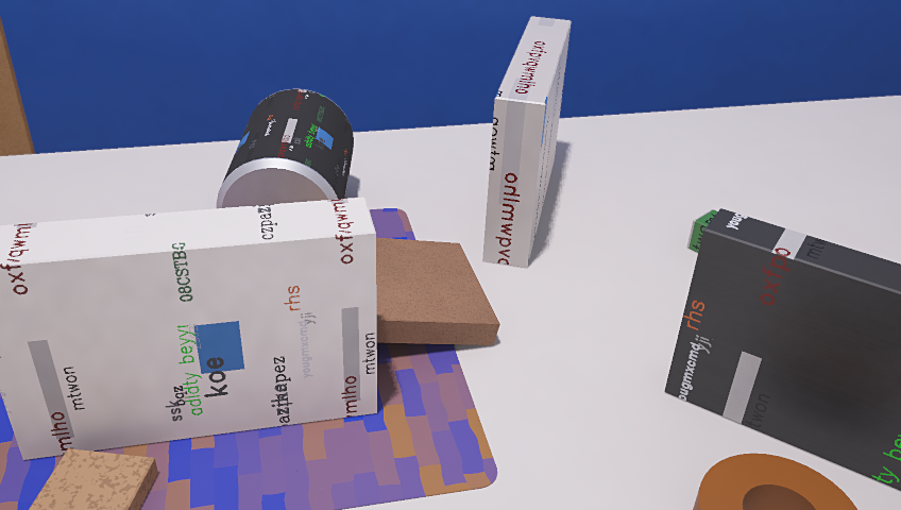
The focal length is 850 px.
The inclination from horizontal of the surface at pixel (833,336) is 90°.
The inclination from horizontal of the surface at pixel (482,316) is 11°.
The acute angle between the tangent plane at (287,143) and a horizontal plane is 7°.
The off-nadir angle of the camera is 56°.
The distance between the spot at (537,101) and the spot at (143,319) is 24.2cm.
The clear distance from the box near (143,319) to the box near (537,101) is 12.7cm.
